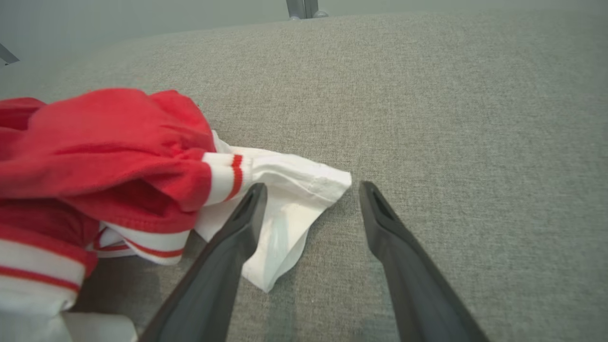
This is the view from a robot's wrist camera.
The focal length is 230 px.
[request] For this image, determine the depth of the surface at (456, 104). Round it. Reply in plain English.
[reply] The surface at (456, 104) lies at roughly 17 cm from the camera.
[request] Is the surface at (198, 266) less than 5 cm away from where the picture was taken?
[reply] no
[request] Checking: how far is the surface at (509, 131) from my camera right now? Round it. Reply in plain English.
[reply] The z-distance from the camera to the surface at (509, 131) is 15 cm.
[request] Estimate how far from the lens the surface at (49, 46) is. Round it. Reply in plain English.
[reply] The surface at (49, 46) appears at a camera distance of 59 cm.
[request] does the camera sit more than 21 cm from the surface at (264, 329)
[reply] no
